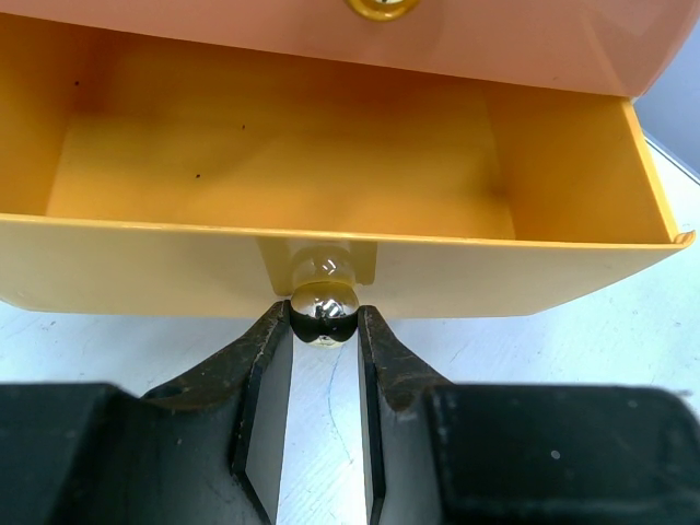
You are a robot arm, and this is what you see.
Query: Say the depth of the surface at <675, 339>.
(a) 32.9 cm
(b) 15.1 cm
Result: (a)
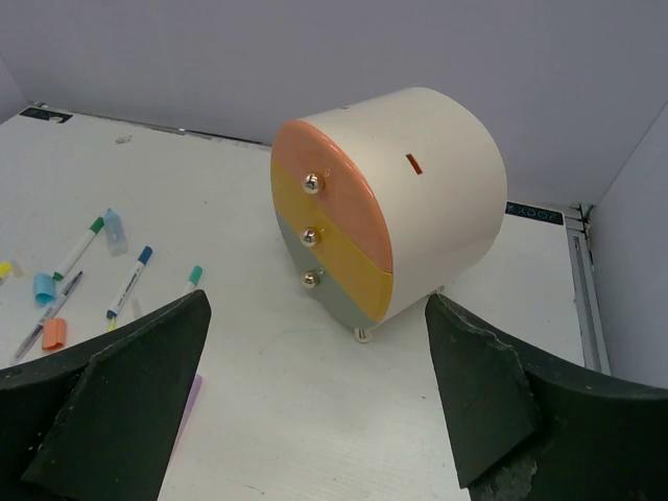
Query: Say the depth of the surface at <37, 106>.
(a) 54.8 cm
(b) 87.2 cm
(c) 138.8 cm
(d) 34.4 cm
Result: (b)
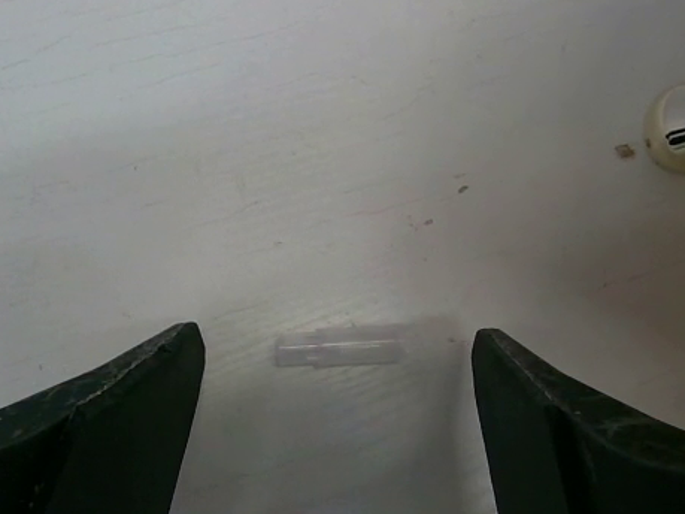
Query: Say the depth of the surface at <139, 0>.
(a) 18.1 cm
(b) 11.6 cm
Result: (a)
